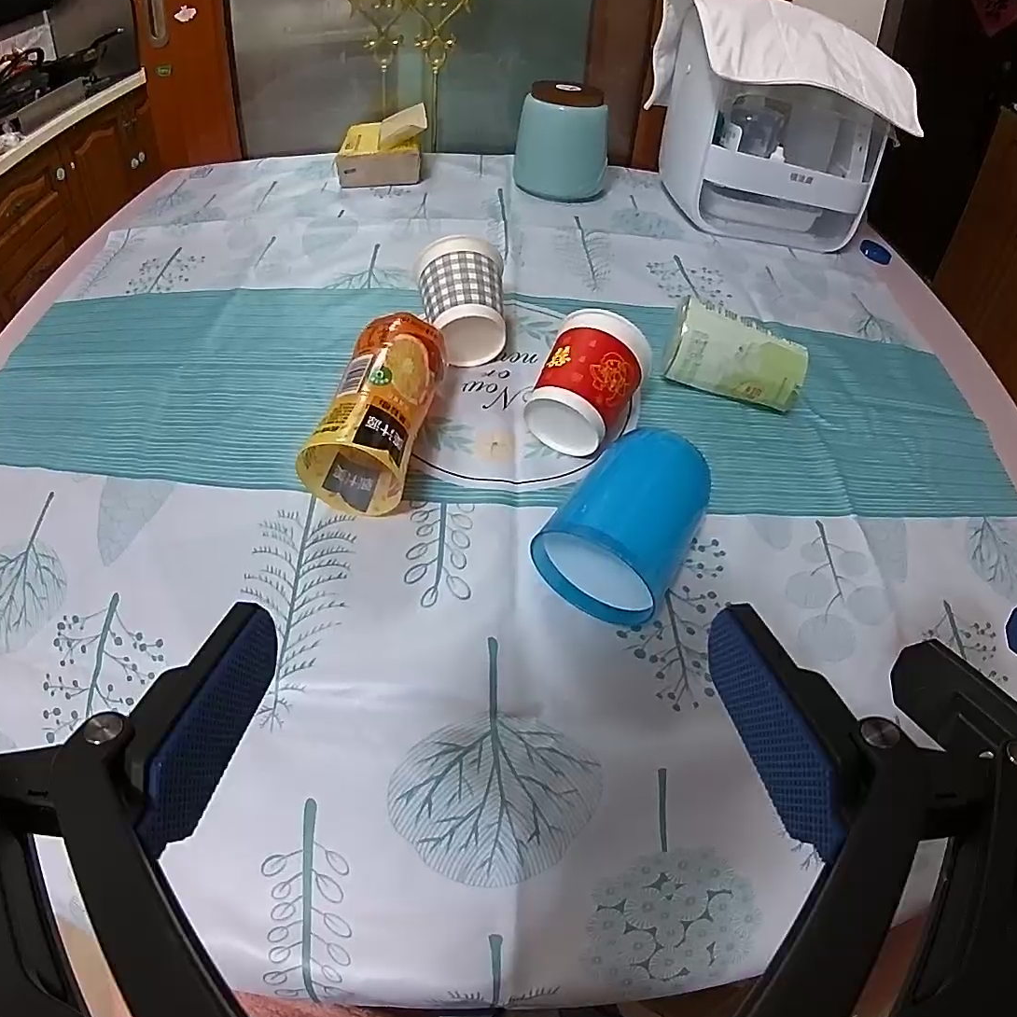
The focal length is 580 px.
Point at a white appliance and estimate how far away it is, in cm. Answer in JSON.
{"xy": [781, 118], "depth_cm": 49.9}
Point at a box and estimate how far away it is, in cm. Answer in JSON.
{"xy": [383, 152], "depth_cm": 61.5}
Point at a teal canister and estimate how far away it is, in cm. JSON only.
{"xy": [564, 118], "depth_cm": 55.8}
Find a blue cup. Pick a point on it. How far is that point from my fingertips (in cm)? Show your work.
Where the fingertips would meet: at (483, 605), depth: about 13.1 cm
Blue cup: at (610, 552), depth: about 26.6 cm
Ahead = object depth - fingertip depth = 26.6 - 13.1 = 13.5 cm
Right of the fingertips: about 6.0 cm
Down from the fingertips: about 1.2 cm
Distance = sqrt(ahead^2 + right^2 + down^2) = sqrt(13.5^2 + 6.0^2 + 1.2^2) = 14.8 cm
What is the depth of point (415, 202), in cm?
61.6
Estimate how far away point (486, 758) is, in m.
0.246
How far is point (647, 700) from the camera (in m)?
0.267
